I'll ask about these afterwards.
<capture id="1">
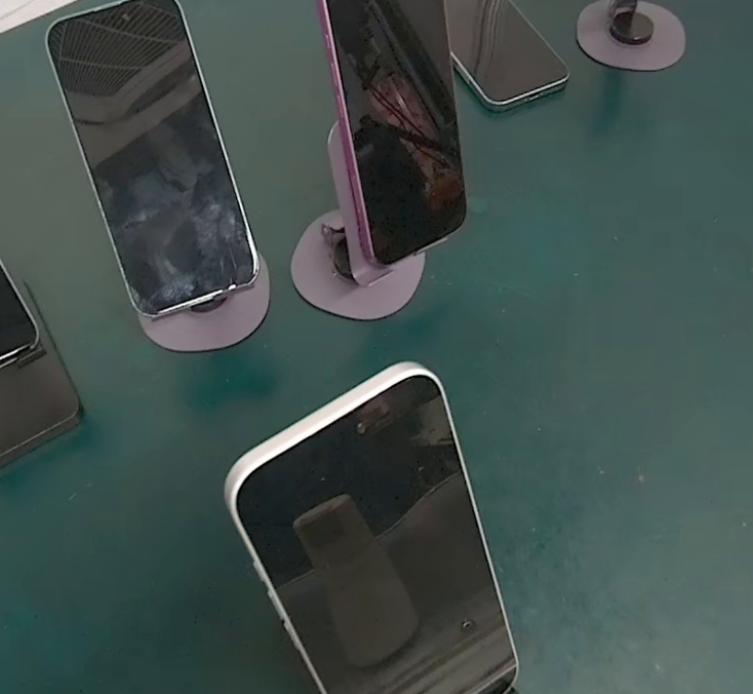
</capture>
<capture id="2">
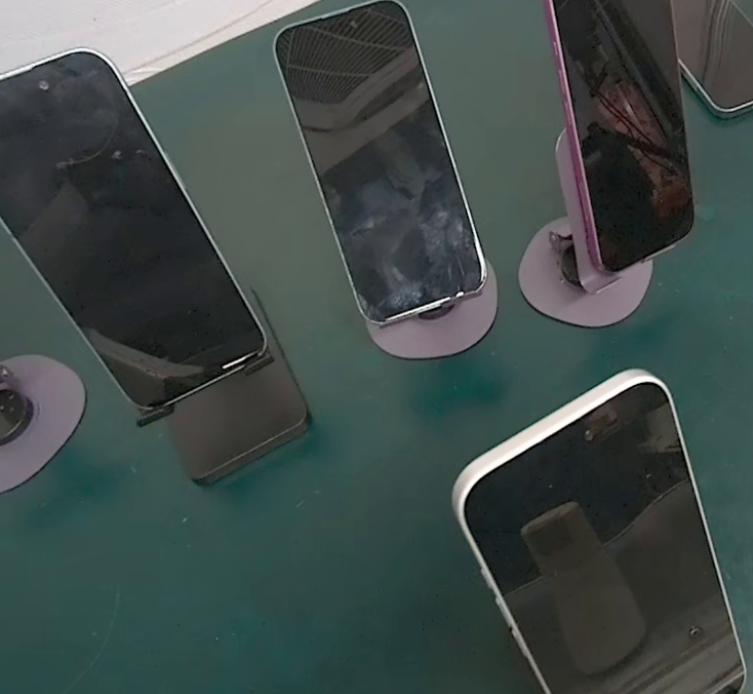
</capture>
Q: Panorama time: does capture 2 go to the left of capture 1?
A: yes
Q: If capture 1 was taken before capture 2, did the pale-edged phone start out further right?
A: no
